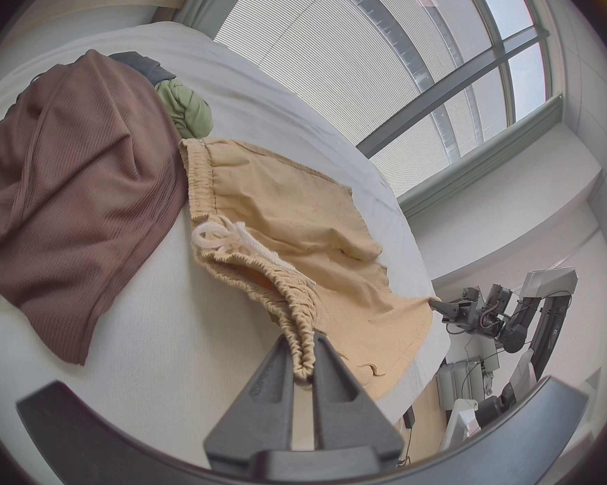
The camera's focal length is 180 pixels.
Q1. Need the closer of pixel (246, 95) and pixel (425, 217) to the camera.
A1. pixel (246, 95)

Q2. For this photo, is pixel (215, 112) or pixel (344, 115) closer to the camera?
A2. pixel (215, 112)

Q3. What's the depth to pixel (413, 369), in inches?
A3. about 15.1 in

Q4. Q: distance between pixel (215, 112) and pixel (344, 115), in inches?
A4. about 47.7 in

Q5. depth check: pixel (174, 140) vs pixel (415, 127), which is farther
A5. pixel (415, 127)

